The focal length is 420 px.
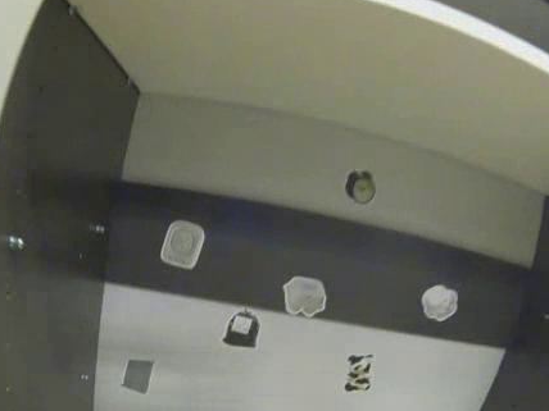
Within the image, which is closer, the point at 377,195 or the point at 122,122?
the point at 122,122

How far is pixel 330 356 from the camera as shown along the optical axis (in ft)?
1.539

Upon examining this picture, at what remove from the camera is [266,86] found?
38.3 centimetres

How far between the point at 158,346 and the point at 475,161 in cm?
46.9

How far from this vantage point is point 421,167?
497 millimetres

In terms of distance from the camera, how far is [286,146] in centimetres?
47.3

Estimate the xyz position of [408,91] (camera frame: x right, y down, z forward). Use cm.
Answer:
(11.2, -11.3, 32.1)

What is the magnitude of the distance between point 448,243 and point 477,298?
0.323 ft

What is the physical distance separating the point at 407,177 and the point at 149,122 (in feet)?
1.022

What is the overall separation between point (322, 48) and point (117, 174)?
0.267m

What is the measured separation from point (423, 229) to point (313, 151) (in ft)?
0.567

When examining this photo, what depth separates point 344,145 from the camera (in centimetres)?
48.4

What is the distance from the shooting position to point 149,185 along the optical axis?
17.58 inches

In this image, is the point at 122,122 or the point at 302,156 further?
the point at 302,156

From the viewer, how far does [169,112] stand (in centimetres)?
45.6

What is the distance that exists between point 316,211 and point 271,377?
23.3cm

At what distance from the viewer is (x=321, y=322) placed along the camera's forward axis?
0.469 m

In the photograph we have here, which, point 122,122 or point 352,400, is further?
point 352,400

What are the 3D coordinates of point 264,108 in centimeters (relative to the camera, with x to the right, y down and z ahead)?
(-0.8, -12.8, 46.2)

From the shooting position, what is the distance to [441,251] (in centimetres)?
49.6

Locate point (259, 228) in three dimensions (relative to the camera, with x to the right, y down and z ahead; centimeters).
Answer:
(-1.7, 2.9, 46.5)
